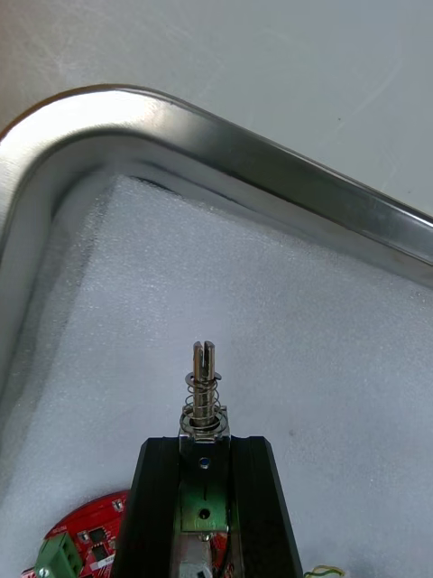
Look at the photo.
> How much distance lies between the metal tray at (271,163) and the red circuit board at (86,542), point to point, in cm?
roughly 15.7 cm
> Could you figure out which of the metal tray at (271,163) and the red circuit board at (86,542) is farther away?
The red circuit board lies farther out.
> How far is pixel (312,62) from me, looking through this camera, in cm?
Roughly 11.5 cm from the viewpoint.
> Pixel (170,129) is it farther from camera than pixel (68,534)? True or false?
false
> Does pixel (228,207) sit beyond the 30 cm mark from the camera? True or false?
false
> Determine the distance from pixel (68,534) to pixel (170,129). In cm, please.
It comes to 15.5 cm.
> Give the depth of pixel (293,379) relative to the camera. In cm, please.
Pixel (293,379) sits about 13.8 cm away.
